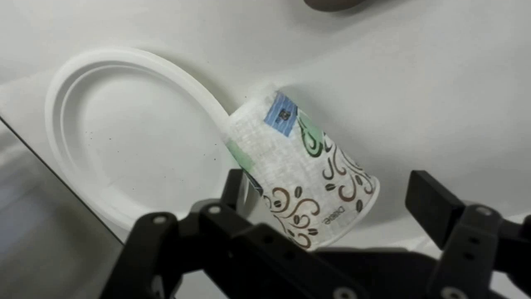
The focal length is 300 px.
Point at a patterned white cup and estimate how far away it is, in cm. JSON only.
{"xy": [298, 166], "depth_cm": 20.8}
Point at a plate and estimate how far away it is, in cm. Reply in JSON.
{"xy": [141, 137], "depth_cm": 32.4}
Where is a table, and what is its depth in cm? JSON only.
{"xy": [435, 104], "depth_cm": 23.4}
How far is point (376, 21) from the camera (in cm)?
21.7
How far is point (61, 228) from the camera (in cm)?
38.4
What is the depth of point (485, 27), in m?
0.203
